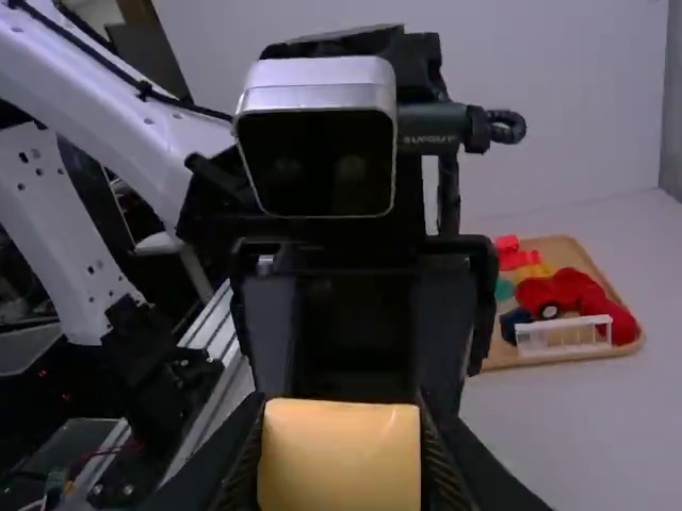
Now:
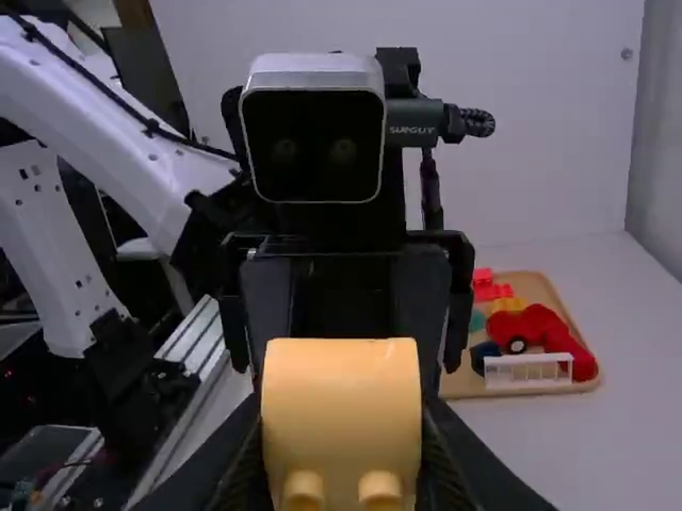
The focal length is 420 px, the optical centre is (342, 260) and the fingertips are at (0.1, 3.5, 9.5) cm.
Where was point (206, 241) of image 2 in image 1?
[209, 206]
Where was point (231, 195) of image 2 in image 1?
[234, 159]
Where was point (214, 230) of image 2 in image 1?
[217, 192]
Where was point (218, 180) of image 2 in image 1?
[220, 142]
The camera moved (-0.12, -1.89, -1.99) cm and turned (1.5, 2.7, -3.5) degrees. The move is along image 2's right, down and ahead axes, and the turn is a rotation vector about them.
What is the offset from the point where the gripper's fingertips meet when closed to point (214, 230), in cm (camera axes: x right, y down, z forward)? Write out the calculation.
Match in image 1: (217, 192)
Lens distortion: small
With the camera's turn undone = (217, 192) rotated by (-1.5, -2.7, 3.5) degrees = (200, 194)
Disparity in y = 194 - 230 = -36 px
Pixels from centre = 194 - 260 = -66 px
Depth = (focal length · move down - pixels from centre · move ahead) / disparity = (420 · (-1.89) - (-66) · (-1.99)) / (-36) = (-793.8 - 131.34) / (-36) = -925.14 / (-36) = 25.7 cm
Right of the camera = (x - centre x) · depth / focal length = (214 - 342) · 25.7 / 420 = -7.8 cm
Down from the camera = (y - centre y) · depth / focal length = (230 - 260) · 25.7 / 420 = -1.8 cm
Offset = (right, down, depth) - fingertips = (-7.8, -1.8, 25.7) - (0.1, 3.5, 9.5) = (-7.9, -5.3, 16.2) cm
If I closed now, would that point be between the fingertips? no
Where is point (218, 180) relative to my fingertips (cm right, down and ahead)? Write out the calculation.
Match in image 1: (220, 142)
Lens distortion: small
With the camera's turn undone = (220, 142) rotated by (-1.5, -2.7, 3.5) degrees = (206, 144)
Disparity in y = 144 - 180 = -36 px
Pixels from centre = 144 - 260 = -116 px
Depth = (focal length · move down - pixels from centre · move ahead) / disparity = (420 · (-1.89) - (-116) · (-1.99)) / (-36) = (-793.8 - 230.84) / (-36) = -1024.64 / (-36) = 28.5 cm
Right of the camera = (x - centre x) · depth / focal length = (218 - 342) · 28.5 / 420 = -8.4 cm
Down from the camera = (y - centre y) · depth / focal length = (180 - 260) · 28.5 / 420 = -5.4 cm
Offset = (right, down, depth) - fingertips = (-8.4, -5.4, 28.5) - (0.1, 3.5, 9.5) = (-8.5, -8.9, 19.0) cm
If I closed now, would that point be between the fingertips? no
